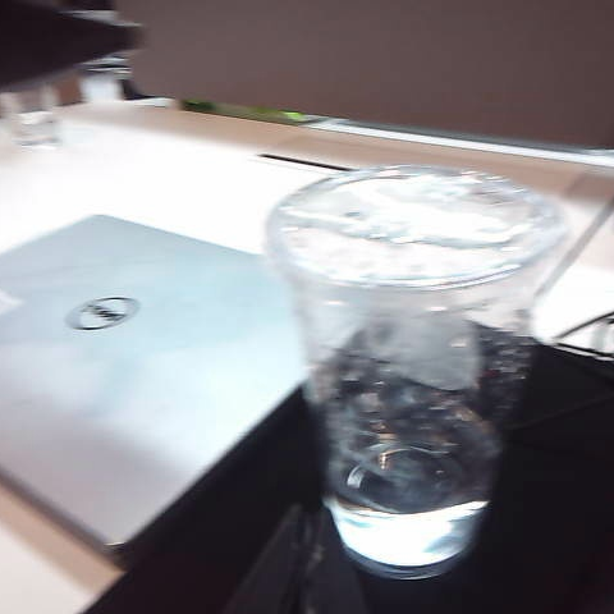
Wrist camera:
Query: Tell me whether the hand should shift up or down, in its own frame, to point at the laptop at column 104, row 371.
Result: Down
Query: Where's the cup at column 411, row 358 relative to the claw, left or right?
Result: Right
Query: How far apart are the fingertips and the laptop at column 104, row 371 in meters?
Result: 0.280 m
